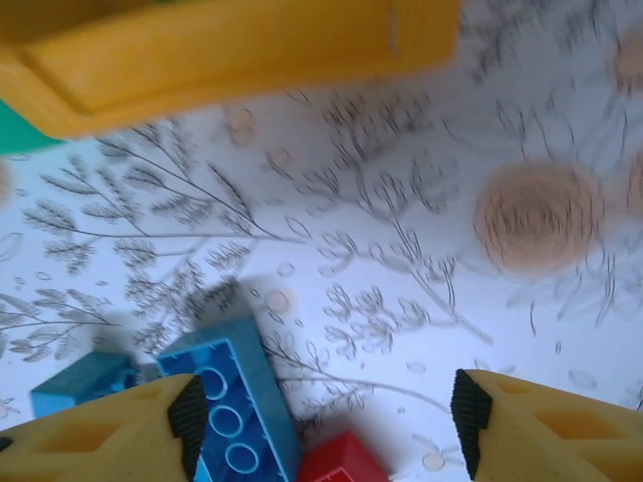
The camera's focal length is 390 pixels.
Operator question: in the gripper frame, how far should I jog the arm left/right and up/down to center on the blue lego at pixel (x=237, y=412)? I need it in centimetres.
left 3.2 and down 4.4

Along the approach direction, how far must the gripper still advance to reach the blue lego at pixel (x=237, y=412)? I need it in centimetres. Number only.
3.2

